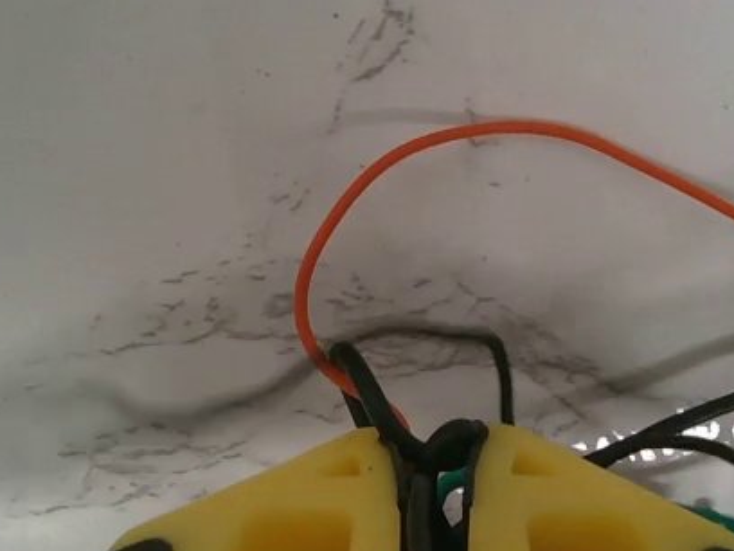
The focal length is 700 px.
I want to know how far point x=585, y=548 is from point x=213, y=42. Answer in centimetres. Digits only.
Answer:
8.7
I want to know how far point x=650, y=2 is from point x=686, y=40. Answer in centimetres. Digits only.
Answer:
0.8
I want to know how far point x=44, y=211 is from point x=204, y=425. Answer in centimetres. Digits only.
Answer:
4.3
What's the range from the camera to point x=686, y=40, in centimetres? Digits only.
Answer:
10.1
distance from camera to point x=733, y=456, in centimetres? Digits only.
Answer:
11.4
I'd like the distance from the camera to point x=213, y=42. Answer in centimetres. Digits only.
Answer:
10.8
